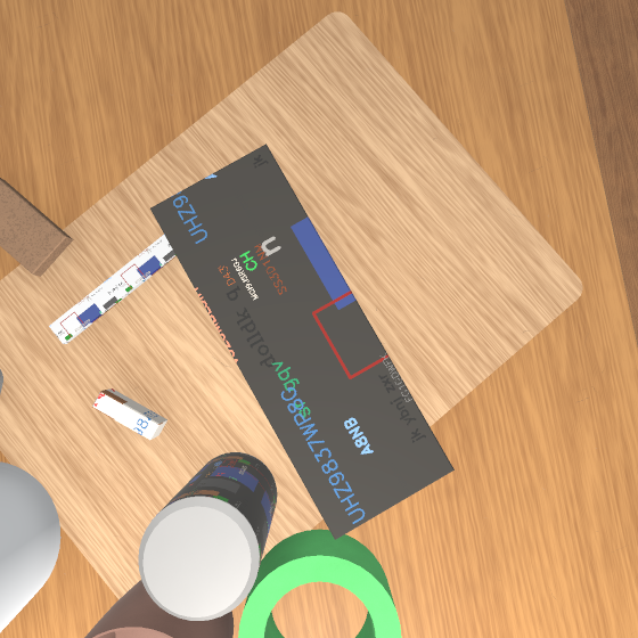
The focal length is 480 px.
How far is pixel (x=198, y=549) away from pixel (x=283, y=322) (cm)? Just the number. 13.0
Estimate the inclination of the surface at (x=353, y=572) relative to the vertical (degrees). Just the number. 89
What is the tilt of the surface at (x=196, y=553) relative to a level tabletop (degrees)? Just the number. 0
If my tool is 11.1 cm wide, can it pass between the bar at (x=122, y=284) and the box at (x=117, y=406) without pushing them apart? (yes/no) No.
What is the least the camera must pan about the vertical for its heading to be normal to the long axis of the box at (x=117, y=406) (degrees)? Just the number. 29
